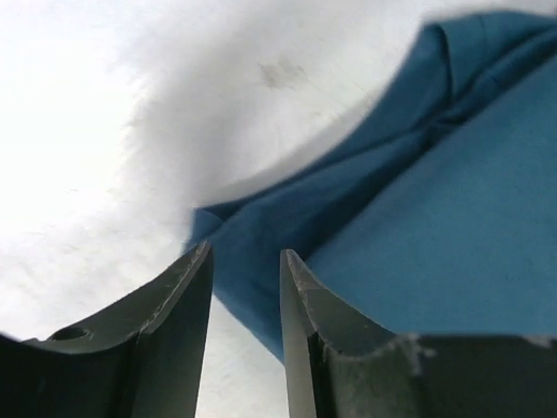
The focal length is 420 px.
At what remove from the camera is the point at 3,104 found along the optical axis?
0.183 m

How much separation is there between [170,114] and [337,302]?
0.455 ft

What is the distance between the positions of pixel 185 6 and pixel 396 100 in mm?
111

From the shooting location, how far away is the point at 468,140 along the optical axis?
0.688 ft

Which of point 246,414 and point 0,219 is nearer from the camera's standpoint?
point 0,219

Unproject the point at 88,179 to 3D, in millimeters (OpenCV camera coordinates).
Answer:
(-92, -14, 199)

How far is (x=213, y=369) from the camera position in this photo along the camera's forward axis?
24.4cm

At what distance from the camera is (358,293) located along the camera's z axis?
21.4 cm

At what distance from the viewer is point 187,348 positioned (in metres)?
0.101

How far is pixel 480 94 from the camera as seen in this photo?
220 millimetres

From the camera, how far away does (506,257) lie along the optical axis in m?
0.231

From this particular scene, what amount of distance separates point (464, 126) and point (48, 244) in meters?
0.214

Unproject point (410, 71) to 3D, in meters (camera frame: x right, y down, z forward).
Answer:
(0.066, -0.069, 0.213)

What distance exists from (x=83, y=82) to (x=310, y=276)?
14.3 cm

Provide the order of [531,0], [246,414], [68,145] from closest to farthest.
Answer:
[68,145] < [531,0] < [246,414]

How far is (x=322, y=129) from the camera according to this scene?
0.702ft

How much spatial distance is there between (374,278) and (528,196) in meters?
0.092

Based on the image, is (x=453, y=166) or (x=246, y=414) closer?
(x=453, y=166)

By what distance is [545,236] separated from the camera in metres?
0.233

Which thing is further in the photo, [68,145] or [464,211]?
[464,211]

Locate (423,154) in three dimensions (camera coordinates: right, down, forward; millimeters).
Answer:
(75, -28, 221)

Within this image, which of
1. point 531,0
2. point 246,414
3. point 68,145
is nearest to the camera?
point 68,145

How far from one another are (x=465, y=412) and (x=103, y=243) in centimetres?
20.7
